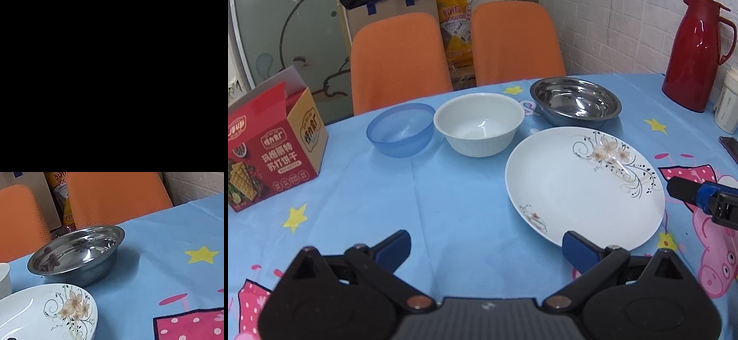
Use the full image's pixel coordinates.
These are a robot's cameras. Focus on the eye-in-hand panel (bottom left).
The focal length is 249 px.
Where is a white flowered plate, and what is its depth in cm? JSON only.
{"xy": [33, 328], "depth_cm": 28.1}
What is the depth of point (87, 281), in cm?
31.7
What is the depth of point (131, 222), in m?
0.485
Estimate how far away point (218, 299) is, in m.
0.225
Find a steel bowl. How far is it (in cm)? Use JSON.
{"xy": [80, 255], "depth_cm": 37.3}
